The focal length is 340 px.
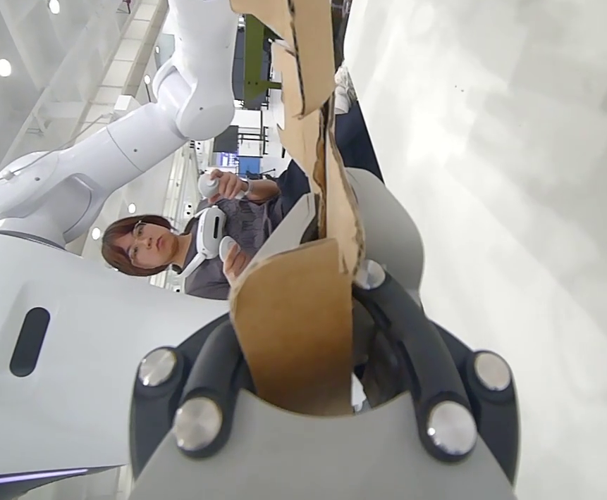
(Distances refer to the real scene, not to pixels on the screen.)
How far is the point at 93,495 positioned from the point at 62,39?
6323 millimetres

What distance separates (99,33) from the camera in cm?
543.8

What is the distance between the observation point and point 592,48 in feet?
0.451

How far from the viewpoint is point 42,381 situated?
37.7cm

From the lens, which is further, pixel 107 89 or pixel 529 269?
pixel 107 89

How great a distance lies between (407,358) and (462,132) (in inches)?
9.63

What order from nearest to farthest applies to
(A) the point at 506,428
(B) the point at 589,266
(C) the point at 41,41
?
1. (A) the point at 506,428
2. (B) the point at 589,266
3. (C) the point at 41,41

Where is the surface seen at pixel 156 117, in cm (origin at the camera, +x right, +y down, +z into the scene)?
(-23.0, -20.1, 50.8)

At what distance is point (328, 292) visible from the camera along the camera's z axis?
2.94 inches

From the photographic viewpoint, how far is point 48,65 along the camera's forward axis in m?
4.778

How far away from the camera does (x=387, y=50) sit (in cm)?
38.1

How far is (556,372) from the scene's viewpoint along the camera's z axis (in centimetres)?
18.9

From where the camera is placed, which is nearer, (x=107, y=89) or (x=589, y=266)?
(x=589, y=266)

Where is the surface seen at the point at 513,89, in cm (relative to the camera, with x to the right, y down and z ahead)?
(13.8, -10.5, 19.5)

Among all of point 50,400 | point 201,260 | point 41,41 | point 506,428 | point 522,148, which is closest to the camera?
point 506,428

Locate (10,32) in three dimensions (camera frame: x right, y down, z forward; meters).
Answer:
(-3.827, -2.757, 4.023)

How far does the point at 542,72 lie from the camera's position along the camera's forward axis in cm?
17.1

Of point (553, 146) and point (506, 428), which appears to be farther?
point (553, 146)

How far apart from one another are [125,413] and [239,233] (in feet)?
2.167

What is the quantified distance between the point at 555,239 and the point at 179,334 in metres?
0.451

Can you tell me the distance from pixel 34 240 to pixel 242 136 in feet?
17.034

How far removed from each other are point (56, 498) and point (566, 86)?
19.148 feet

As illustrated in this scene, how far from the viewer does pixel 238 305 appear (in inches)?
2.84
